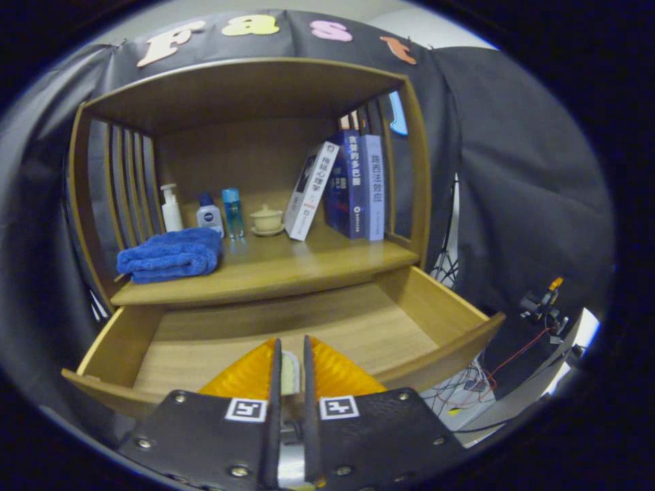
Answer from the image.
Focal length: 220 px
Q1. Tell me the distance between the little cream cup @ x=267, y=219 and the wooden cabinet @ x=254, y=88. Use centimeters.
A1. roughly 34.8 centimeters

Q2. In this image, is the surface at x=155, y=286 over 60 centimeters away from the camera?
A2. no

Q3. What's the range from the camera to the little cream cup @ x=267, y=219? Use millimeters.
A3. Around 513 millimeters.

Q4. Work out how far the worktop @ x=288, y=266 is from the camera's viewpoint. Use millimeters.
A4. Approximately 358 millimeters.

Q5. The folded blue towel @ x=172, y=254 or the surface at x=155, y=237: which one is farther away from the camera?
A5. I'd go with the surface at x=155, y=237.

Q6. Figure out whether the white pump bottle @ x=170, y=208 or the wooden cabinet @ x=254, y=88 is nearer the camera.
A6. The wooden cabinet is nearer the lens.

